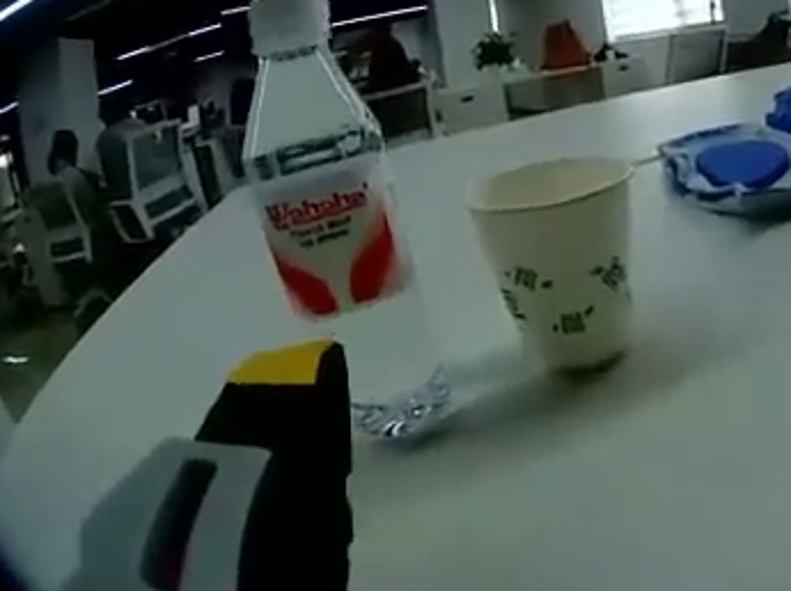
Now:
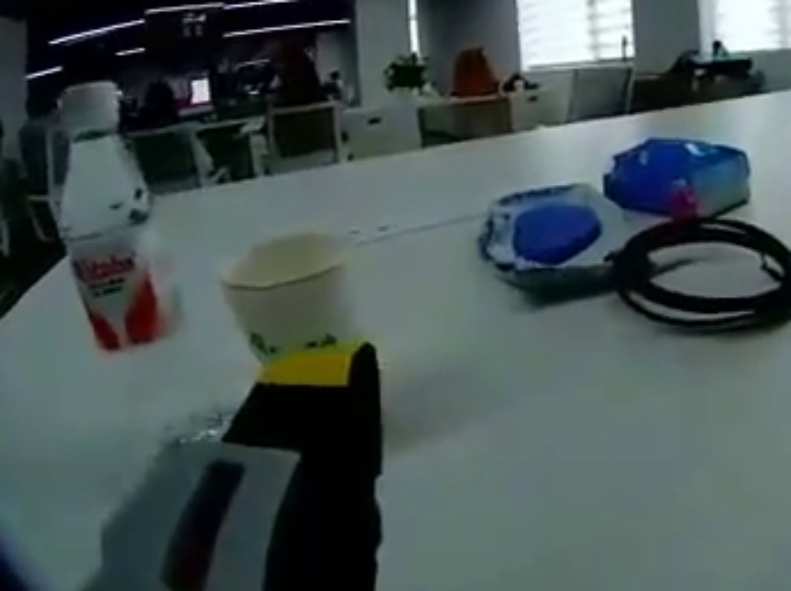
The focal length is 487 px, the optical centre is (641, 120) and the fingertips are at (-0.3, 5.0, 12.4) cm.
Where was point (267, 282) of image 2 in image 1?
[546, 202]
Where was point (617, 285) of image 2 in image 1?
out of view
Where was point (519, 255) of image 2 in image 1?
[725, 184]
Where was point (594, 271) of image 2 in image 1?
out of view
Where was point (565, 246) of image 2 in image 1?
[766, 174]
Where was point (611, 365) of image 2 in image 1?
out of view
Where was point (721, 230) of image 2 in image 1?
out of view
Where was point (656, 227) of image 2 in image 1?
out of view
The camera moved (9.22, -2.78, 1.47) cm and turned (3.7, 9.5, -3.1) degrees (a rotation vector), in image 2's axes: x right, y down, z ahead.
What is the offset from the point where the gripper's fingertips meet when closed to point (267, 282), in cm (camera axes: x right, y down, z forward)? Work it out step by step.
Same point in image 1: (546, 202)
Lens distortion: too large to triangulate
Depth by eye ≈ 15.2 cm
Right of the camera ≈ -15.9 cm
Down from the camera ≈ 6.9 cm
Offset = (right, down, depth) - fingertips = (-15.9, 6.9, 15.2) - (-0.3, 5.0, 12.4) = (-15.6, 1.9, 2.8) cm
Between the fingers? no
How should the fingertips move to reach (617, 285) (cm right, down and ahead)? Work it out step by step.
Same point in image 1: out of view, so can't triangulate
Depth by eye ≈ 31.5 cm
Right of the camera ≈ -1.6 cm
Down from the camera ≈ 11.1 cm
Offset = (right, down, depth) - fingertips = (-1.6, 11.1, 31.5) - (-0.3, 5.0, 12.4) = (-1.3, 6.1, 19.1) cm
Between the fingers? no
